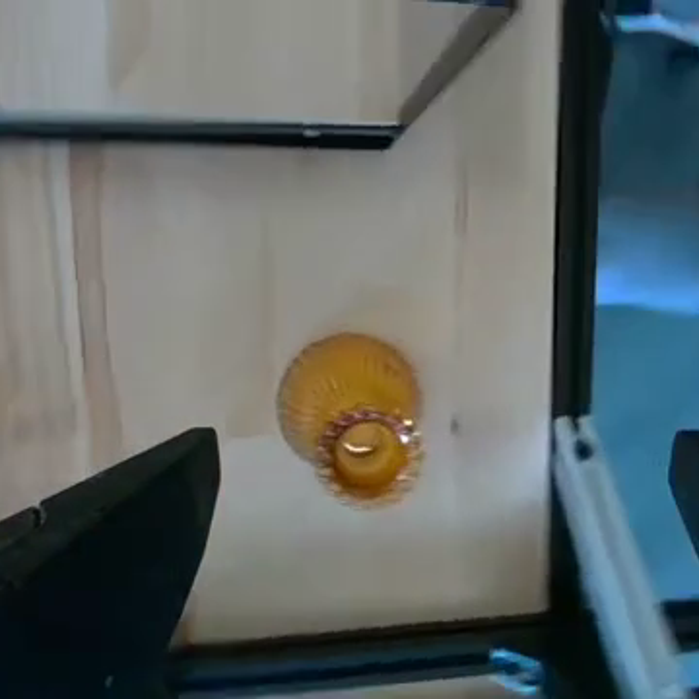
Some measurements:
Query: How far must you still advance to be level with the lone amber holder at 350,420? Answer in a sentence.
Result: Projected onto the approach axis, the distance from the fingertips to the lone amber holder at 350,420 comes to 143 millimetres.
Query: Relative to my gripper, is the lone amber holder at 350,420 on the left or the right? Answer in a sentence.
Result: The lone amber holder at 350,420 lies to the gripper's left.
